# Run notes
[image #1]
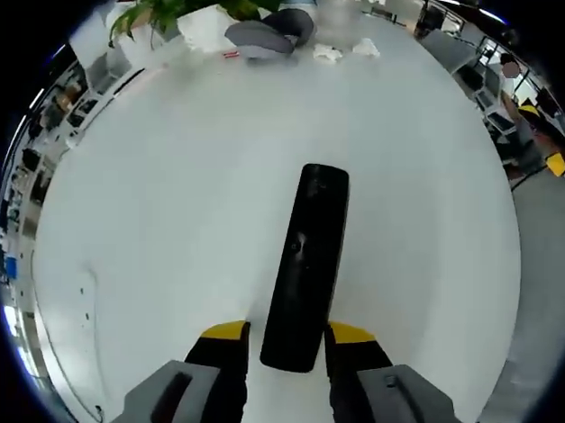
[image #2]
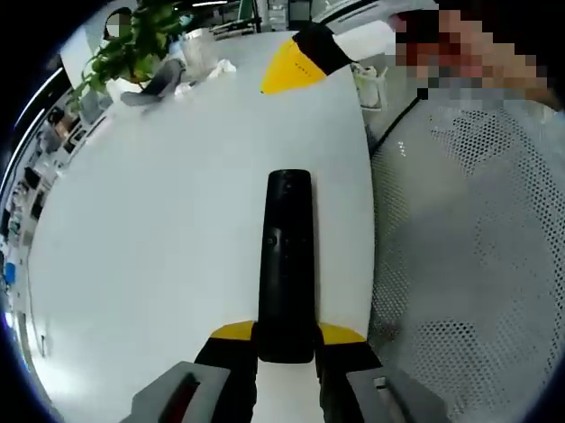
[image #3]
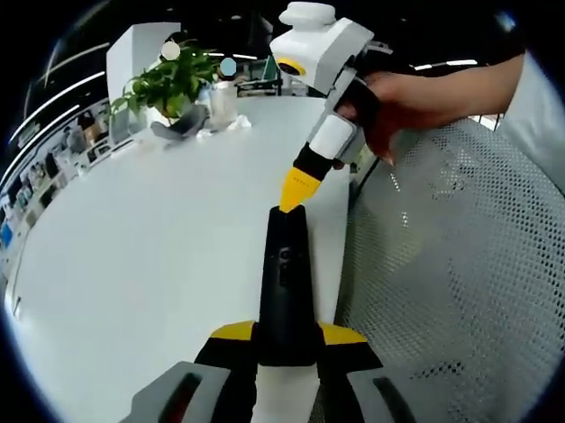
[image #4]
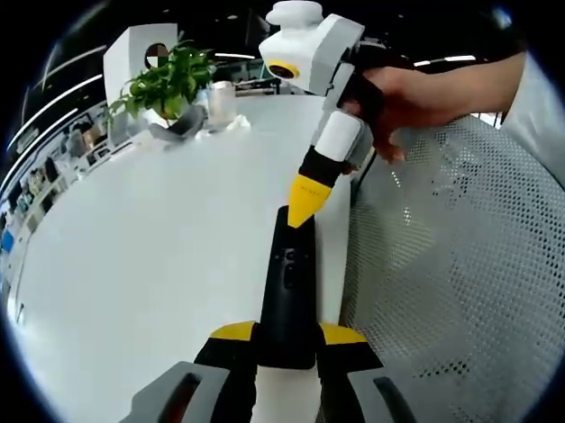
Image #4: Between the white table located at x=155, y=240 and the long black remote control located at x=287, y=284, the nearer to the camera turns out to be the long black remote control.
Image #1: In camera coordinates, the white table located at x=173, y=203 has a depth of 0.156 m.
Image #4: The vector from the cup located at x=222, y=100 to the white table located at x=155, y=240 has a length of 0.426 m.
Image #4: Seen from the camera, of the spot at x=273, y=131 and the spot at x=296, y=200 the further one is the spot at x=273, y=131.
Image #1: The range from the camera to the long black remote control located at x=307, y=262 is 0.121 m.
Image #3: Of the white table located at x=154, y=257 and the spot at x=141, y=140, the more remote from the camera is the spot at x=141, y=140.
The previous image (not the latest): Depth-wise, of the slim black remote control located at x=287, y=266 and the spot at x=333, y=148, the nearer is the spot at x=333, y=148.
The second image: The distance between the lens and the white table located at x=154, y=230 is 0.163 m.
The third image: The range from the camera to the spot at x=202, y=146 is 0.394 m.
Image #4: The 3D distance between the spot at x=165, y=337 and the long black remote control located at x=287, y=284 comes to 0.110 m.
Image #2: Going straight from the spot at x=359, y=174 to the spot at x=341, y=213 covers 0.049 m.
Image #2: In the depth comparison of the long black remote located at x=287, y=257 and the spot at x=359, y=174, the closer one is the long black remote located at x=287, y=257.
